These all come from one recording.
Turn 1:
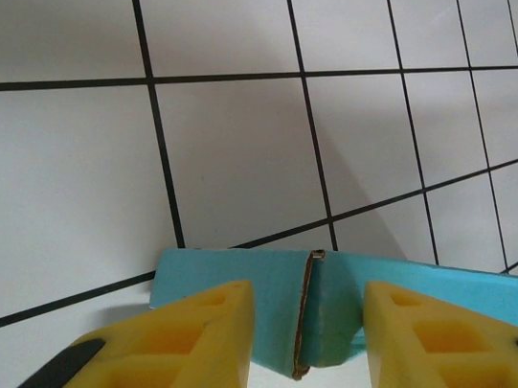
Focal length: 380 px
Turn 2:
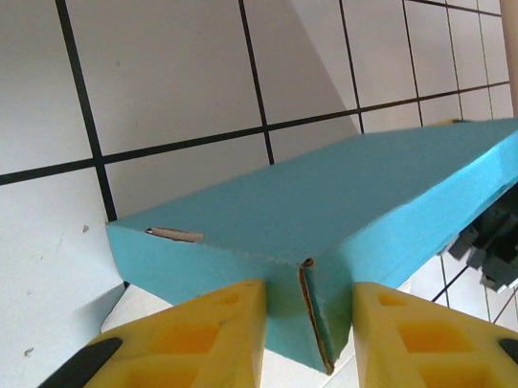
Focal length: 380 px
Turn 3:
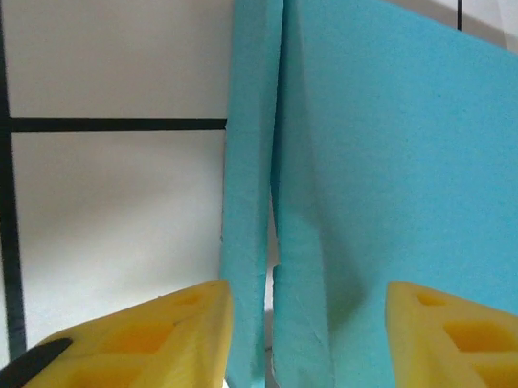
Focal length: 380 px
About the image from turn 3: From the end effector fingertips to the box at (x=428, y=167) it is 3 inches.
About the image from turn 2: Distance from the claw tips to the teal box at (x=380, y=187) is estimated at 2 inches.
